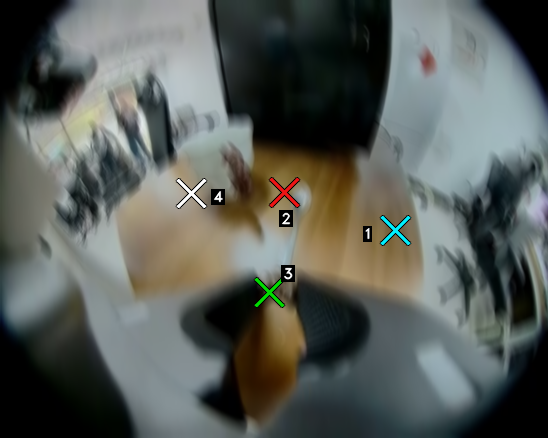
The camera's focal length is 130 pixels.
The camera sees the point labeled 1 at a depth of 13 centimetres.
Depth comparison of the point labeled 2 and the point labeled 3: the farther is the point labeled 2.
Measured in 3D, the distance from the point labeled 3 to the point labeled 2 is 13 centimetres.
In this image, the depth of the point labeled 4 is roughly 20 centimetres.
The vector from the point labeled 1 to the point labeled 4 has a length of 32 centimetres.
